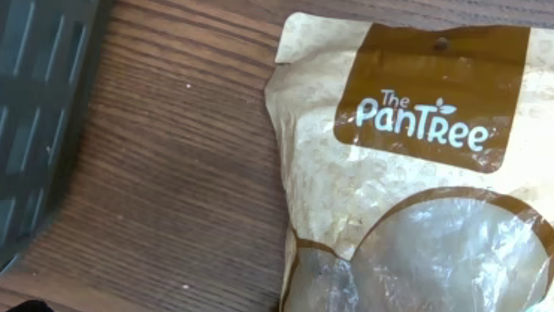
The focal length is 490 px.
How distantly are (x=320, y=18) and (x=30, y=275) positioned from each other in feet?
0.682

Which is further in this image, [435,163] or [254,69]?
[254,69]

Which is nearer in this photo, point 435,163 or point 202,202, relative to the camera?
point 435,163

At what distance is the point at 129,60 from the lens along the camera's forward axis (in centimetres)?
25.5

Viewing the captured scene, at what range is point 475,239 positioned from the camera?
0.616 feet

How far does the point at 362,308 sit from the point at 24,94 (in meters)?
0.150

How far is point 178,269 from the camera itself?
259 mm

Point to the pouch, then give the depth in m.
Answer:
(454,188), 0.195 m

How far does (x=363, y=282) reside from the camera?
7.62 inches

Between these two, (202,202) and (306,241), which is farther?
(202,202)

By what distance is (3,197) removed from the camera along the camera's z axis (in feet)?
0.592

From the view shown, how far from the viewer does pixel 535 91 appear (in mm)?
186

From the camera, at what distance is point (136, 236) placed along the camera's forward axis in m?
0.260

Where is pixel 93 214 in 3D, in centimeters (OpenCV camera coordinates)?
(-9.8, 3.1, 26.2)

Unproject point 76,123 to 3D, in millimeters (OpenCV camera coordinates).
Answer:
(-98, -16, 242)

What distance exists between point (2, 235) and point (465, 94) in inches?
7.49

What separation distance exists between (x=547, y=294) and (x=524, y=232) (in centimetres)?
2.7

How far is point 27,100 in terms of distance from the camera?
0.176m
